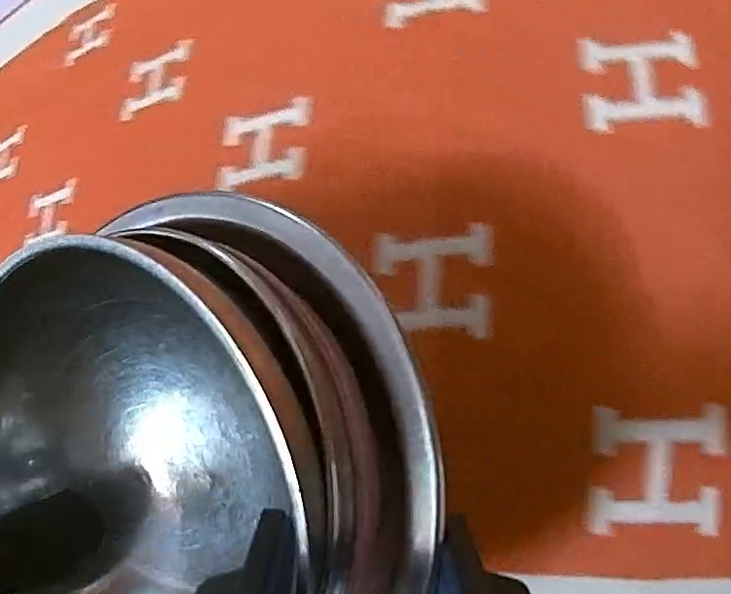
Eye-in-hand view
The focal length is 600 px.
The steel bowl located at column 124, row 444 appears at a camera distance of 0.143 m.
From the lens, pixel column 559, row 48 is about 0.226 m away.
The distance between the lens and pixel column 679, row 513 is 0.171 m.
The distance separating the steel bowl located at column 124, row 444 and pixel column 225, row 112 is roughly 0.206 m.
